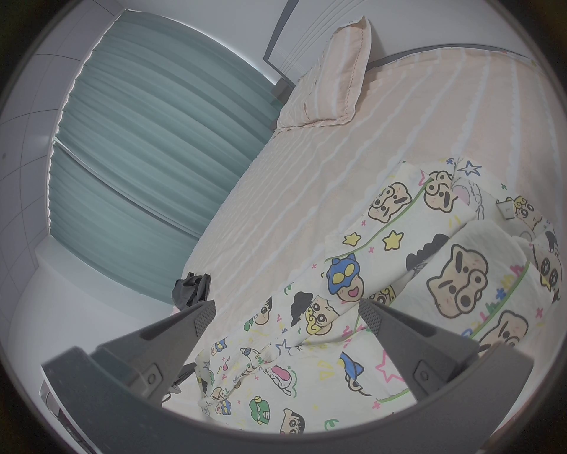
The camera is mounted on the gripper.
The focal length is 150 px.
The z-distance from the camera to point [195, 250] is 126.7 cm.
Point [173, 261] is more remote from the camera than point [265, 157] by 81.6 cm.
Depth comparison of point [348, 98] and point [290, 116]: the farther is point [290, 116].
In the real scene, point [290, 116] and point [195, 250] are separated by 128.1 cm, point to point.
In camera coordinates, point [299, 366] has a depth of 13.4 cm.
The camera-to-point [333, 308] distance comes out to 13.7 cm.
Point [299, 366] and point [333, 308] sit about 8.1 cm from each other.
